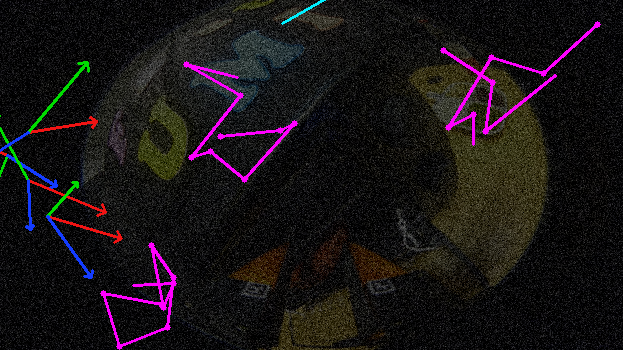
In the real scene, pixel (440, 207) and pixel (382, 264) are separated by 5.0 inches, point to point.
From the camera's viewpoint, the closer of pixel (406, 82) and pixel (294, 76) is pixel (406, 82).
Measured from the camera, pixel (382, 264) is 3.3 inches away.
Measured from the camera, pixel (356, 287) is 2.6 inches away.
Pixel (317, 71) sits 13.6 inches from the camera.
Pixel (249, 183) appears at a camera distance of 3.1 inches.
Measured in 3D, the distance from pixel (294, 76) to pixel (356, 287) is 19.3 inches.
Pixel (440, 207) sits 5.6 inches from the camera.
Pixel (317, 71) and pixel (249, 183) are 17.2 inches apart.
